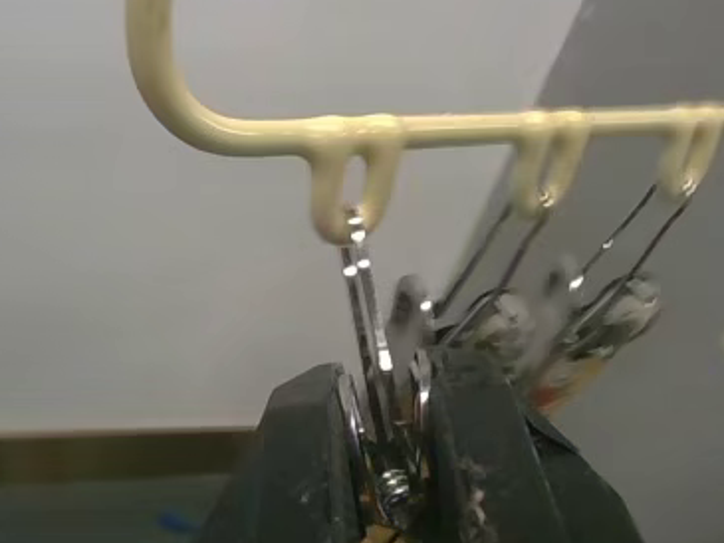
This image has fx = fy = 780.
[request] Give the 3D distance separating the spot at (510, 524) and the spot at (530, 438).
(A) 2.7 centimeters
(B) 1.2 centimeters
[reply] (B)
[request] Tell me the distance from the viewpoint to the spot at (510, 524).
(A) 6.6 centimeters
(B) 9.6 centimeters
[reply] (A)
[request] Which is nearer in depth, the spot at (258, 442) or the spot at (278, 129)?
(A) the spot at (278, 129)
(B) the spot at (258, 442)
[reply] (B)
